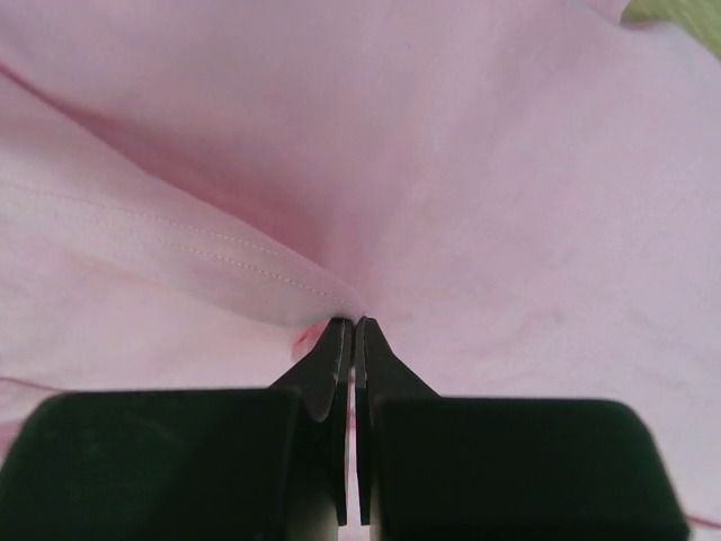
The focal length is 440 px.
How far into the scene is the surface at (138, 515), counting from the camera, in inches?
1.1 inches
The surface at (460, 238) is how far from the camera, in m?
0.200 meters
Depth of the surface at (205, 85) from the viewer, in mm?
156 millimeters
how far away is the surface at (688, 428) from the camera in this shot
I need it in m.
0.294 meters
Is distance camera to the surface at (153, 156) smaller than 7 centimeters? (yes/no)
No
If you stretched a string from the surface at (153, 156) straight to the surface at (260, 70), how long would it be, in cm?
5.1 centimeters
